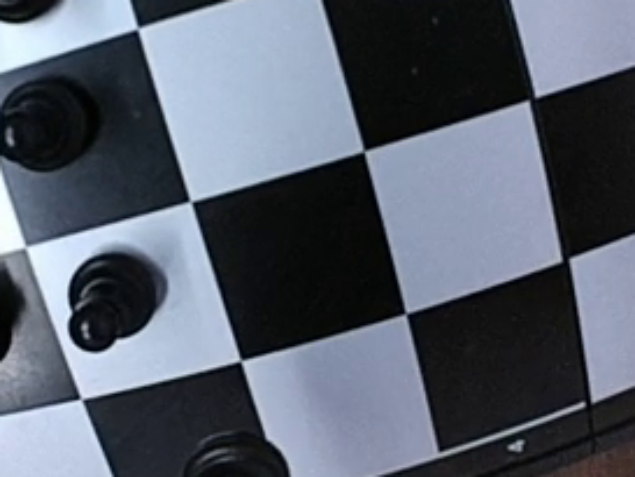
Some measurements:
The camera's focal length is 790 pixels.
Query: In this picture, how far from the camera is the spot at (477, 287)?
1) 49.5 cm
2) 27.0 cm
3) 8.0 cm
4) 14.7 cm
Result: 4) 14.7 cm
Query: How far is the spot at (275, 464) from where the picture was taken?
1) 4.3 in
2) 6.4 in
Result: 1) 4.3 in
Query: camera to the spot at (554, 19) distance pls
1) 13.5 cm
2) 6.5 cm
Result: 1) 13.5 cm
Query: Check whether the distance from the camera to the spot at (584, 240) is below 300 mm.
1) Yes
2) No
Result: 1) Yes
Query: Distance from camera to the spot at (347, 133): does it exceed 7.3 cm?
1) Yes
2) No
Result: 1) Yes
